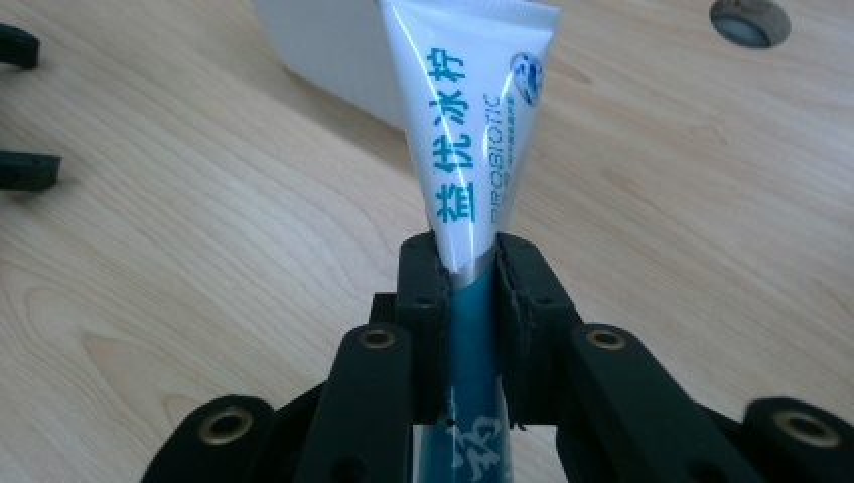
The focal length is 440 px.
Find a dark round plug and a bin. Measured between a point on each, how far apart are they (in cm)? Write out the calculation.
Dark round plug: pixel (748, 21), depth ~ 29.2 cm
Bin: pixel (333, 51), depth ~ 22.2 cm
Offset across the image ~ 26.9 cm
Depth offset = 29.2 - 22.2 = 7.0 cm
Straight-line distance = sqrt(offset across the image**2 + depth offset**2) = sqrt(26.9**2 + 7.0**2) = 27.8 cm
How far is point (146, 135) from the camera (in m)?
0.26
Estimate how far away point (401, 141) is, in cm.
25.6
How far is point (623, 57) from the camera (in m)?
0.28
